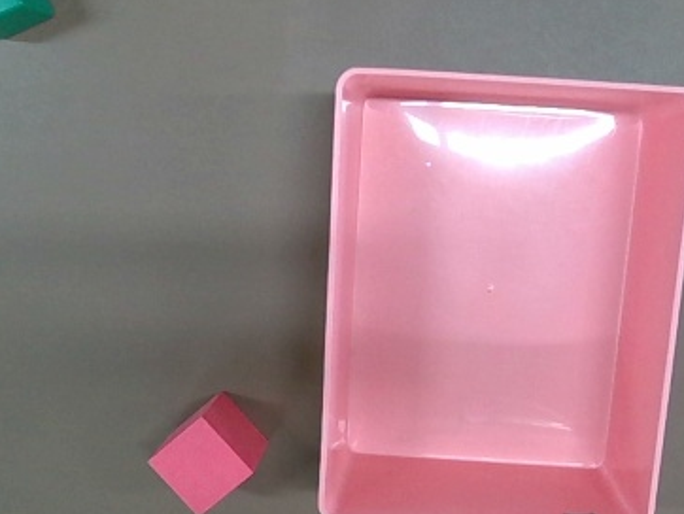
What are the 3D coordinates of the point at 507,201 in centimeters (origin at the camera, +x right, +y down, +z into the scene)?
(13.2, -4.4, 57.3)

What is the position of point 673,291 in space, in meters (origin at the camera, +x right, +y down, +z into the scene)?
(0.227, 0.024, 0.483)

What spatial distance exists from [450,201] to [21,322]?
0.375 m

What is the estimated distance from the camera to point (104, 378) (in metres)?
0.638

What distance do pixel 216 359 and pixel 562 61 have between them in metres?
0.370

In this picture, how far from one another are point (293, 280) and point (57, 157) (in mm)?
216

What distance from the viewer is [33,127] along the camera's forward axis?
0.609 m

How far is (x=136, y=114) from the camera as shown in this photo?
597mm

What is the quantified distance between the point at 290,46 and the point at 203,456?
1.066 ft

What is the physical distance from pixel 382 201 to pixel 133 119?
8.26 inches

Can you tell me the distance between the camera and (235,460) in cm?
57.0

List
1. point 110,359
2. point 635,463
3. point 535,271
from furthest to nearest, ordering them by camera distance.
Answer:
point 110,359 → point 535,271 → point 635,463

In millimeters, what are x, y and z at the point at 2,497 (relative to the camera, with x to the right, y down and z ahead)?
(-300, 215, 667)

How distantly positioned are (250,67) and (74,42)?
0.463 feet

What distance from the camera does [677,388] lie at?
1.913 ft

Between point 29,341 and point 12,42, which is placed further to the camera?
point 29,341

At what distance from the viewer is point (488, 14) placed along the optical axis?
1.818 feet

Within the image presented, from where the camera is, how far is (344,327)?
56.7 cm

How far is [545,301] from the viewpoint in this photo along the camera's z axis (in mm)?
582

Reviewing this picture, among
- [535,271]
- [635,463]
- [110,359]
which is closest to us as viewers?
[635,463]

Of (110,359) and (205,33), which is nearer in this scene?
(205,33)

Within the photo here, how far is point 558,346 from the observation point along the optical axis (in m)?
0.587
